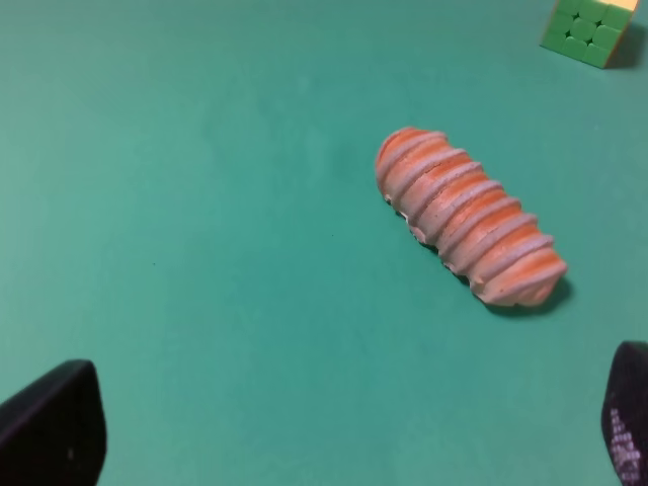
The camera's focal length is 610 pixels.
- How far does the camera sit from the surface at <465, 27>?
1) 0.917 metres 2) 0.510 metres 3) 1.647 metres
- 2) 0.510 metres
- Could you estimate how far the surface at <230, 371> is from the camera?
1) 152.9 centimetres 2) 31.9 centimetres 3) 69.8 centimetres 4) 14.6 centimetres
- 2) 31.9 centimetres
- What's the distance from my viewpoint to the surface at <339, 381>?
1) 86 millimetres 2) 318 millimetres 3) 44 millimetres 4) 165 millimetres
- 2) 318 millimetres
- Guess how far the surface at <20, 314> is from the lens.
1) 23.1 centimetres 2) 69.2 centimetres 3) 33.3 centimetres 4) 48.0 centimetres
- 3) 33.3 centimetres
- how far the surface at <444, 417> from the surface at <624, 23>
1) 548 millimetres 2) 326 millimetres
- 2) 326 millimetres
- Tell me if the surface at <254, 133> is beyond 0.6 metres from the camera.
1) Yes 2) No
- 2) No
